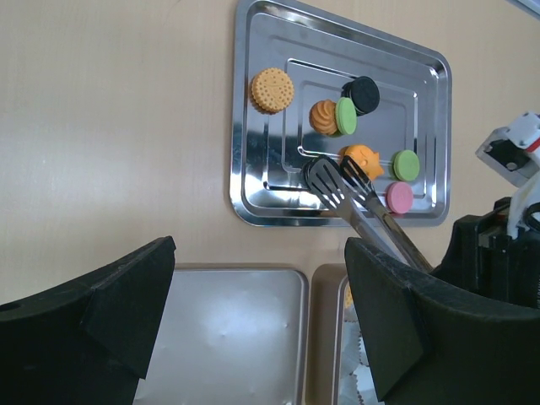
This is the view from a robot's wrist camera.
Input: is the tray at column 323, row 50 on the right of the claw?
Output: Yes.
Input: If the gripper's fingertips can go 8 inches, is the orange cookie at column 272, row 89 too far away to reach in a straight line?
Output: Yes.
